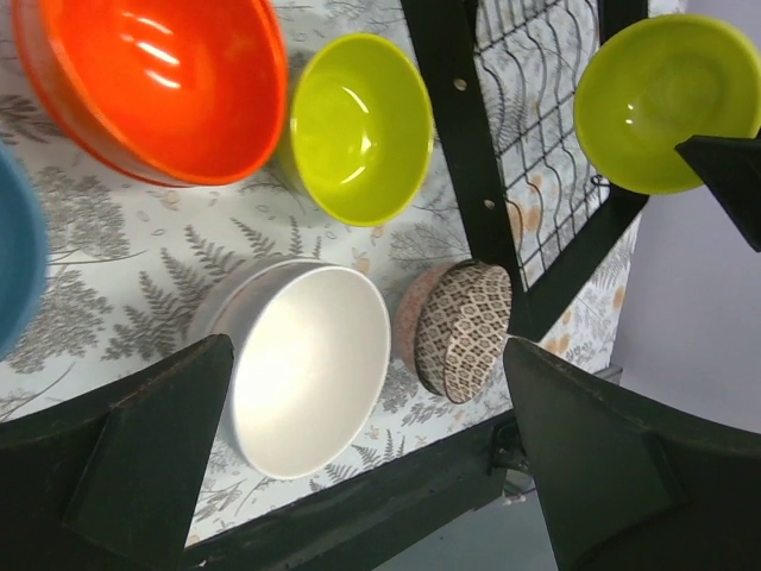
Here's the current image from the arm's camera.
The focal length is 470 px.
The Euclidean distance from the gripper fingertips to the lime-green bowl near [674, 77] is 29.2 centimeters.
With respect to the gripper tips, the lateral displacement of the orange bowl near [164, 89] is 9.5 centimeters to the left.
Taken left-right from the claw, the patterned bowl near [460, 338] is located 6.9 centimeters to the right.
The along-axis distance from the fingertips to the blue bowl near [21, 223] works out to 4.4 centimeters.
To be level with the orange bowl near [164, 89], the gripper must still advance 12.6 centimeters.
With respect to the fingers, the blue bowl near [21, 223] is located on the left.
